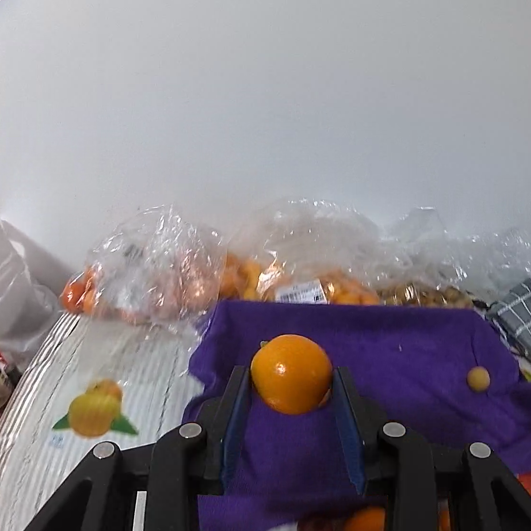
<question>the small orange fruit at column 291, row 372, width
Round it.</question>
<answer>3 cm</answer>
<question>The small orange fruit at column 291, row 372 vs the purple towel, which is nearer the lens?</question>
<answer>the small orange fruit</answer>
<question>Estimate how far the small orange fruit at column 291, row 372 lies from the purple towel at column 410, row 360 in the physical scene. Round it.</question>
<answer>24 cm</answer>
